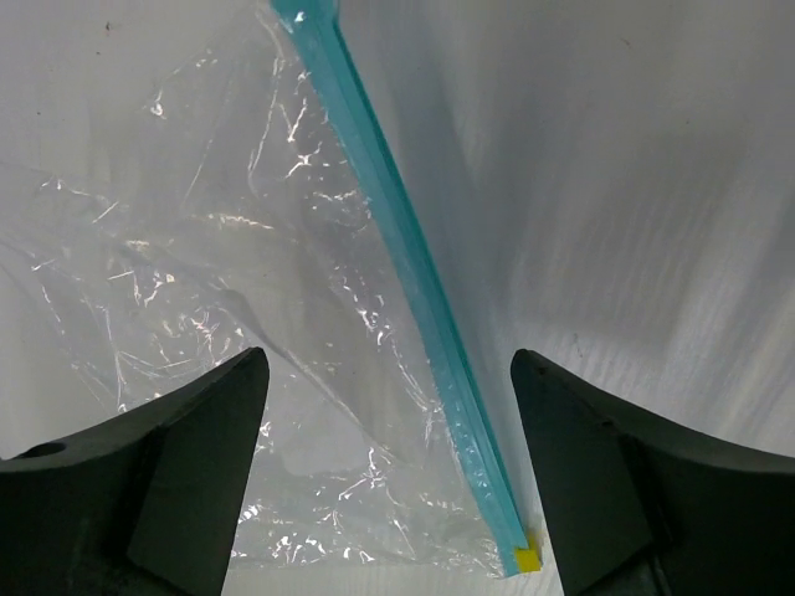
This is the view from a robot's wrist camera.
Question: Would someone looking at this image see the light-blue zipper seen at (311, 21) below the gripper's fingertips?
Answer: No.

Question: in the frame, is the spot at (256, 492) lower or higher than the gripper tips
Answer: Lower.

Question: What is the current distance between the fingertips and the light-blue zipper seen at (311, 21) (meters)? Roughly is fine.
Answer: 0.11 meters.

